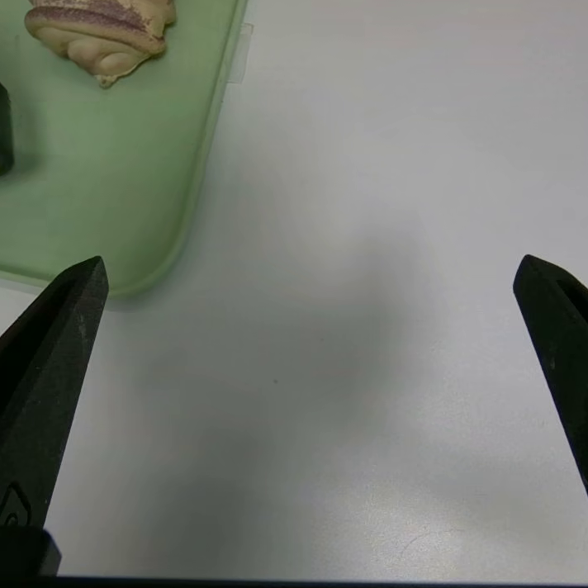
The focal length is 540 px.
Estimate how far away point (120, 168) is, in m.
0.238
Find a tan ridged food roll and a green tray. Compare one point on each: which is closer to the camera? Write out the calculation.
Tan ridged food roll: pixel (102, 30), depth ≈ 21.5 cm
Green tray: pixel (95, 196), depth ≈ 23.7 cm
Depths: 21.5 < 23.7
Answer: tan ridged food roll
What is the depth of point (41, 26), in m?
0.220
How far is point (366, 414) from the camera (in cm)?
21.4
